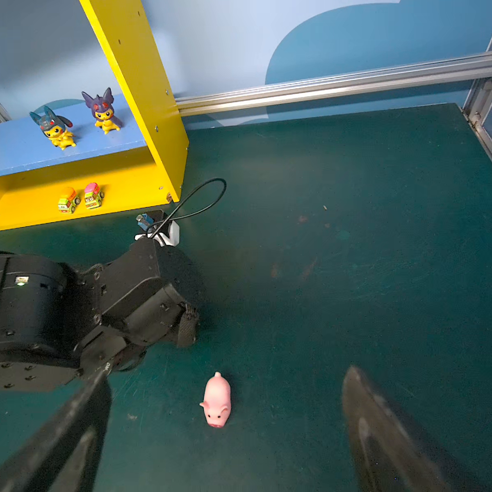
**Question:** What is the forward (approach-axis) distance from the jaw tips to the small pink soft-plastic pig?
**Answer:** About 13.7 centimeters

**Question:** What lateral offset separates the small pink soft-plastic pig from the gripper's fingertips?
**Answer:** Left by 0.4 centimeters

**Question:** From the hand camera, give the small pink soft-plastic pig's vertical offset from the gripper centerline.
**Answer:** Down by 21.8 centimeters

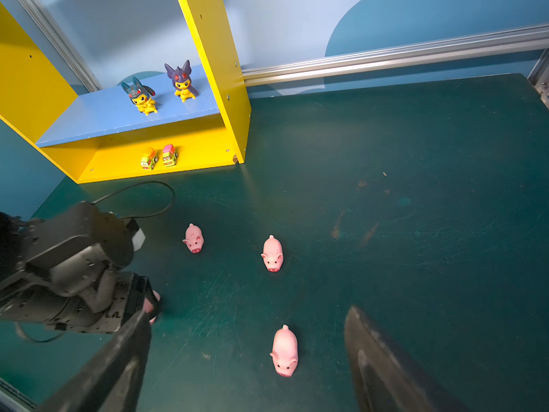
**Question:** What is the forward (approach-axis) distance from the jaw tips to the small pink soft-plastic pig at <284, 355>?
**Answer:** About 11.0 centimeters

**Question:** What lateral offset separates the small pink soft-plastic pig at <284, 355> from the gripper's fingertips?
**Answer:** Right by 5.3 centimeters

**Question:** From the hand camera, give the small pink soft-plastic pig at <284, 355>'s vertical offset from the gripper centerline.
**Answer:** Down by 20.7 centimeters

